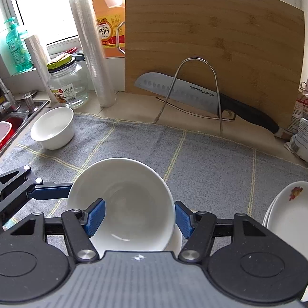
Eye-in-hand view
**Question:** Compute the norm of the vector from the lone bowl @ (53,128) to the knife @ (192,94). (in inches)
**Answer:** 12.6 inches.

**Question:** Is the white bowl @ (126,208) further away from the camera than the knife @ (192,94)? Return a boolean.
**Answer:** False

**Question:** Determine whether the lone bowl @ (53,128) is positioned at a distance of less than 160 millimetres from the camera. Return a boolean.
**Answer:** False

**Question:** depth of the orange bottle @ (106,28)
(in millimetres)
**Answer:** 346 millimetres.

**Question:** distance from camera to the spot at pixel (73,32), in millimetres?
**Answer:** 502 millimetres.

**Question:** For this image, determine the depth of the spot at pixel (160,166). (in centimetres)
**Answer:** 30.0 centimetres.

